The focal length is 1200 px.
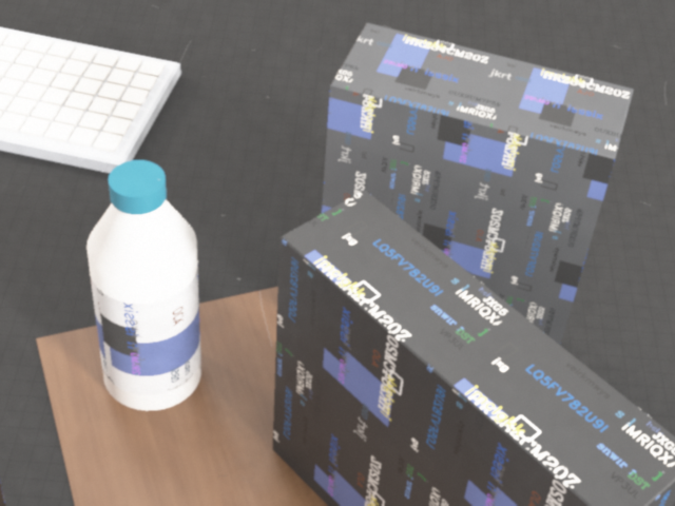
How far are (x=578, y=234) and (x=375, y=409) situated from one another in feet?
0.50

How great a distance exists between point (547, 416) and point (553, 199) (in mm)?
155

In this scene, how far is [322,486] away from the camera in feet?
2.27

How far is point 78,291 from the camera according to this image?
31.80 inches

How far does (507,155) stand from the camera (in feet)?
2.07

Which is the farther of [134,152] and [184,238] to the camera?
[134,152]

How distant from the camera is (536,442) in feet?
1.69

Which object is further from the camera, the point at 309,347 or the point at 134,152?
the point at 134,152

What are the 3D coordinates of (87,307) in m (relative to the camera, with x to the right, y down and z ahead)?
(-0.166, 0.036, 0.798)

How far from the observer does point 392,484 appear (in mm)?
623

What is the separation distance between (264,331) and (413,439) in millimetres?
227

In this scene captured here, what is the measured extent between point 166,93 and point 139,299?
1.050 feet

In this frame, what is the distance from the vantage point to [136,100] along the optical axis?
927mm

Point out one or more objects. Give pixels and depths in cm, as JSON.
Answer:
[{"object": "box", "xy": [478, 159], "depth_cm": 63.9}, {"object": "bottle", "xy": [146, 292], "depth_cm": 66.5}]

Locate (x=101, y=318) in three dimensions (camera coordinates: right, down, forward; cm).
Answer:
(-13.6, 3.8, 69.6)

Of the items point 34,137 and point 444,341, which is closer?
point 444,341

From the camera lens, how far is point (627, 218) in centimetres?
89.0

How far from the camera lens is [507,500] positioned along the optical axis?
0.54 metres
